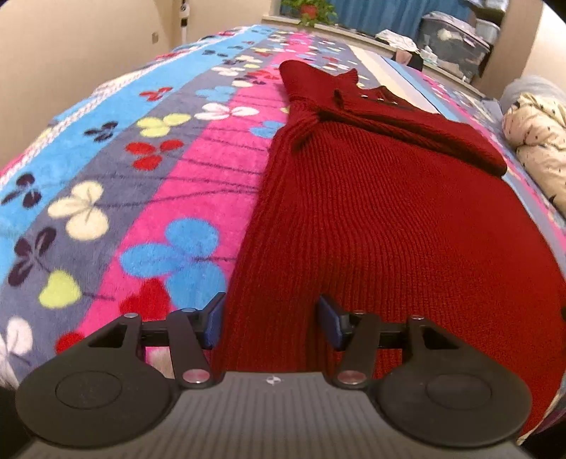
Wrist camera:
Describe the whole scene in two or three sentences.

A dark red garment lies on a bed covered with a colourful striped, flower-patterned bedspread. Black gripper parts show along the bottom edge of the photo. Blue curtains and a plant pot can be seen in the background.

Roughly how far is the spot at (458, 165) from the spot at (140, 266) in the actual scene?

44.9 cm

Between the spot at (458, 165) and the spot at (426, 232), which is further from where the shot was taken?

the spot at (458, 165)

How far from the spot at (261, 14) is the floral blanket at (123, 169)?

203.2 cm

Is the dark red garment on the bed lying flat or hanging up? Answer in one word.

Flat

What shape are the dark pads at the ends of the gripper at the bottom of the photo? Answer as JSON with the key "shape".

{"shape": "round"}

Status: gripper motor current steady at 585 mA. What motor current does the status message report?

The status message reports a gripper motor current of 585 mA.

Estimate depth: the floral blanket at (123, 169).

21.6 cm

